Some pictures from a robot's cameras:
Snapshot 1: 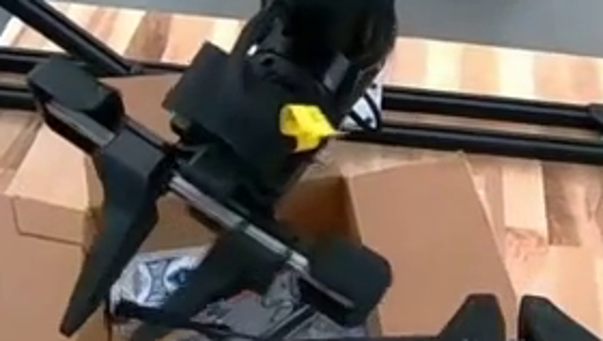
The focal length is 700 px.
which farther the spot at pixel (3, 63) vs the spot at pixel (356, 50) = spot at pixel (3, 63)
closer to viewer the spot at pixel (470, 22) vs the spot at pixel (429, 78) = spot at pixel (429, 78)
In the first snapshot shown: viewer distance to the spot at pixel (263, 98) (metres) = 0.319
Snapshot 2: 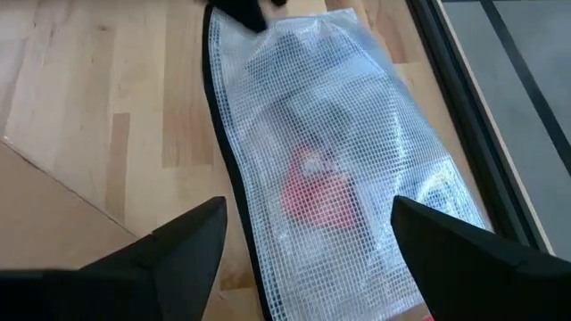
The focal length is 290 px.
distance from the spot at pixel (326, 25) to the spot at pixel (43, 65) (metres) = 0.277
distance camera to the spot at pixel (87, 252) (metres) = 0.124
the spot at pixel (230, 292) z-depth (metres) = 0.210
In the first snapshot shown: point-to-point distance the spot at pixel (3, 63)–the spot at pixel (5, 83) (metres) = 0.027
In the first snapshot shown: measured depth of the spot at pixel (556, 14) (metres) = 2.268
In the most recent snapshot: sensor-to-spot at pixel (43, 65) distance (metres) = 0.275
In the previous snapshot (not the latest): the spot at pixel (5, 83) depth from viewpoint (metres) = 0.828
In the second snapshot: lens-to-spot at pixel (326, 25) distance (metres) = 0.281
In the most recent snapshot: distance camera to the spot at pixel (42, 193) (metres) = 0.131
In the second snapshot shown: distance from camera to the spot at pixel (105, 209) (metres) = 0.229
